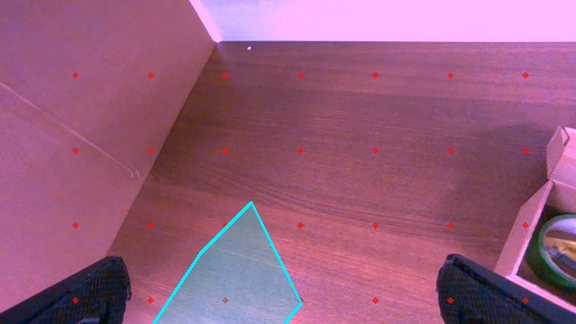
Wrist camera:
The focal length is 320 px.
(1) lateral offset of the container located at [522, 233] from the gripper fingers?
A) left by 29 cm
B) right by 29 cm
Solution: B) right by 29 cm
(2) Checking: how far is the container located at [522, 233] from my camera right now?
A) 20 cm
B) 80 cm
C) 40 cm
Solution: C) 40 cm
